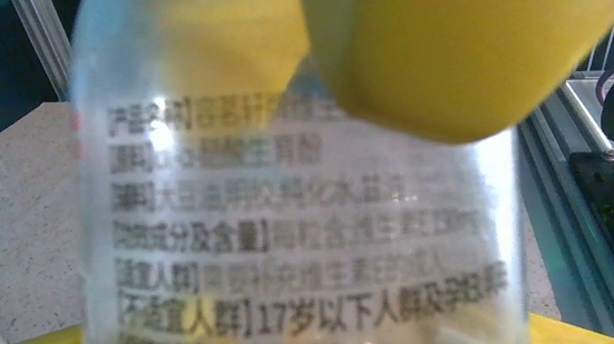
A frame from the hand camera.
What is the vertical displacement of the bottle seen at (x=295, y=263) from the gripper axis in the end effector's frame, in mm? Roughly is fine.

up 42

